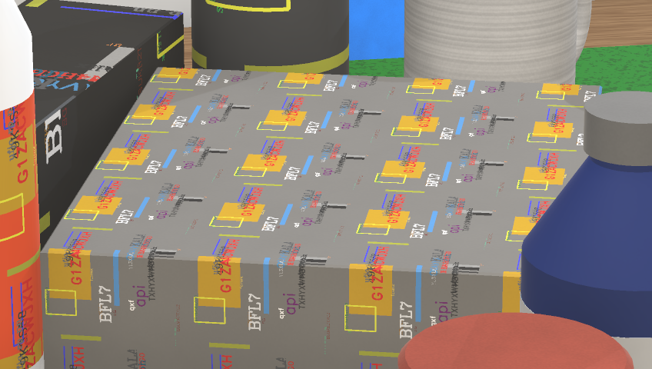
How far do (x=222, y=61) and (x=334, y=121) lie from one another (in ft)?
0.30

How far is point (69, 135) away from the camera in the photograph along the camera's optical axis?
3.564 feet

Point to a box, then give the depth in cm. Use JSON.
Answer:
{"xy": [302, 218], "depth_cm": 100.1}

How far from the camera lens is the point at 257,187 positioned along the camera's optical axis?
1.03 meters

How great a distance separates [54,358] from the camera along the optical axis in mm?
986

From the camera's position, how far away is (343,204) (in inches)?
39.92

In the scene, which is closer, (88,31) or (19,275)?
(19,275)

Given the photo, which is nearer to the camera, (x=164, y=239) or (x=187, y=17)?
(x=164, y=239)

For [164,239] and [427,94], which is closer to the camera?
[164,239]

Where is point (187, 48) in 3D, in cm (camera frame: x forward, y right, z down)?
(353.3, -17.4, -17.0)

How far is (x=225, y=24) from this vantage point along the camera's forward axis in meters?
1.17

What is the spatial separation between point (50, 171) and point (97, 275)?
109 millimetres

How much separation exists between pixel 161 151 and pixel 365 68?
0.29 m

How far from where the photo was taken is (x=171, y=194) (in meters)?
1.02

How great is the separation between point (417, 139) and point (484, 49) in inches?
4.68

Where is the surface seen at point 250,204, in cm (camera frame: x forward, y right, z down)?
(101.5, -2.7, 0.7)

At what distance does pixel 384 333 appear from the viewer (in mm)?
965

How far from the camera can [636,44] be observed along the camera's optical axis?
11.645ft
